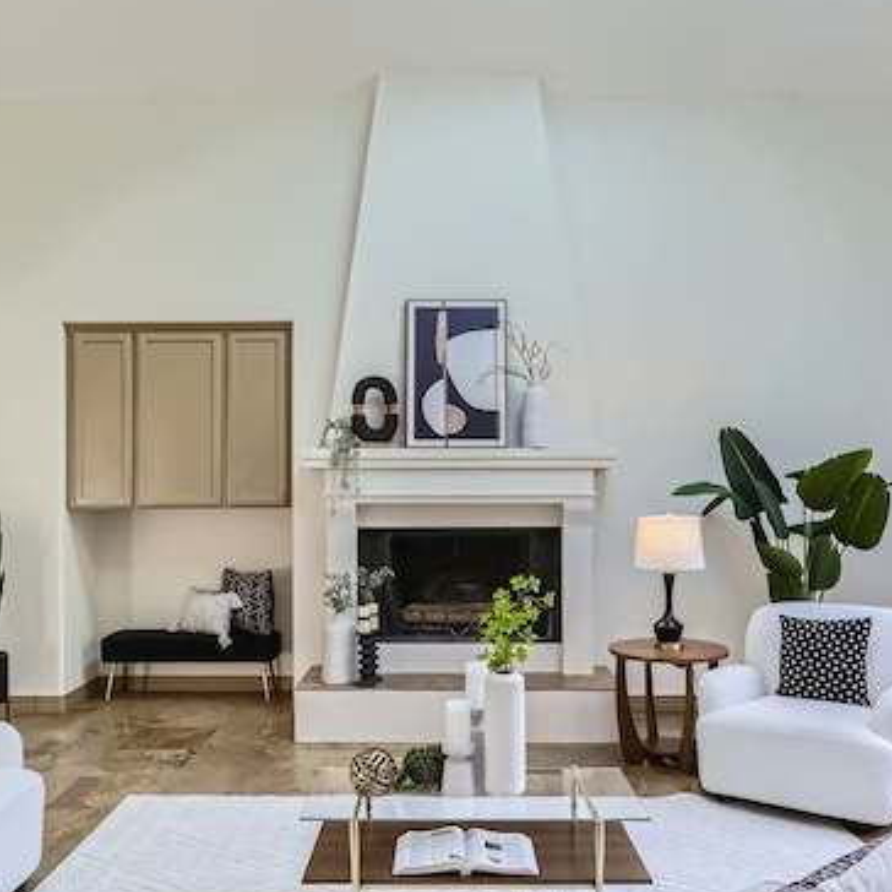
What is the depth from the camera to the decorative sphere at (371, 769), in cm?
305.3
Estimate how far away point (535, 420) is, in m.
5.633
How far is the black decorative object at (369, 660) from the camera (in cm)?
543.4
